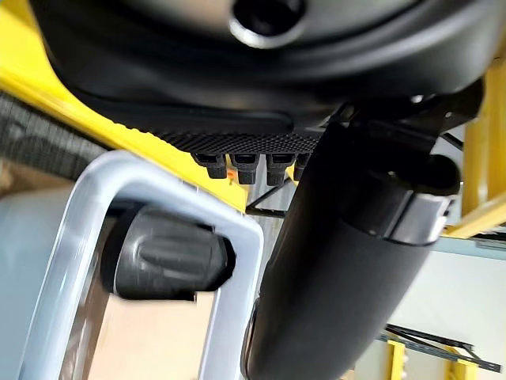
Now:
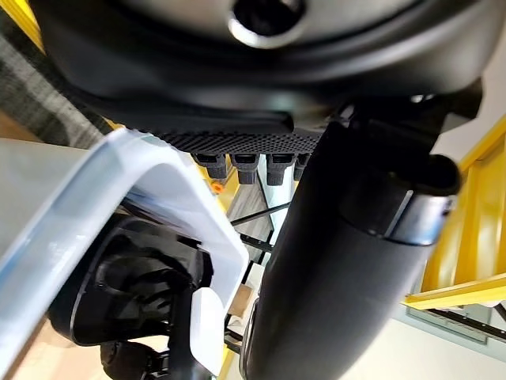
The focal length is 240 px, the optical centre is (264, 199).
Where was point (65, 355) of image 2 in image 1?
[119, 334]
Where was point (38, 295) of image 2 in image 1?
[54, 296]
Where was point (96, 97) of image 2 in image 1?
on the gripper
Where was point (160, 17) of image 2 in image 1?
on the gripper
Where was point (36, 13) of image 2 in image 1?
on the gripper
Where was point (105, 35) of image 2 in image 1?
on the gripper
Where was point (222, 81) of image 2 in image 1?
on the gripper
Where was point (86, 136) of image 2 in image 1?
hidden
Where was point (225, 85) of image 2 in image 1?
on the gripper
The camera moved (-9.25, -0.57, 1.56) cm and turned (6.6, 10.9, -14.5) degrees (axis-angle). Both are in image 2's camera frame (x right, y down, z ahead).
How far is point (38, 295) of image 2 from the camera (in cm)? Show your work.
In image 1: (54, 296)
Lens distortion: small
Without the rotation = (54, 296) rotated by (-6.6, -10.9, 14.5) degrees = (-88, 277)
Shift in x = -88 − 38 = -126 px
Pixels from centre = -88 − 264 = -352 px
Depth = (focal length × move right − pixels from centre × move ahead) ÷ shift = (240 × (-9.25) − (-352) × 1.56) ÷ (-126) = (-2220 − (-549.12)) ÷ (-126) = -1670.88 ÷ (-126) = 13.3 cm
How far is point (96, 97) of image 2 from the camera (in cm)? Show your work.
In image 1: it moves with the camera, so can't triangulate
Depth ≈ 5.4 cm
